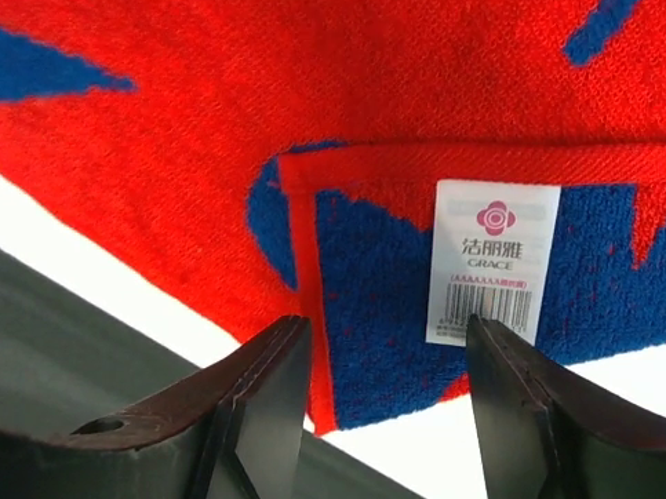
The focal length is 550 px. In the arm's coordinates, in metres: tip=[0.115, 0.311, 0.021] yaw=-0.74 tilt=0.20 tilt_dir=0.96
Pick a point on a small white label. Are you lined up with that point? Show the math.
Small white label: pixel (494, 228)
Spot straight below the gripper: (376, 297)
Error right in the image ≈ 0.031 m
Error up in the image ≈ 0.024 m
Image right, in the arm's axes = (cos(yaw), sin(yaw)) = (cos(-0.74), sin(-0.74)) = (0.738, -0.674)
Image up, in the arm's axes = (-sin(yaw), cos(yaw)) = (0.674, 0.738)
Move = error right · image right + error up · image up = 0.031 · (0.738, -0.674) + 0.024 · (0.674, 0.738) = (0.039, -0.003) m
Target = tip + move = (0.115, 0.311) + (0.039, -0.003) = (0.154, 0.308) m
Length of the move = √(0.039² + (-0.003)²) = 0.039 m
Lined up (within 0.02 m)? 0.039 ≥ 0.02, so no
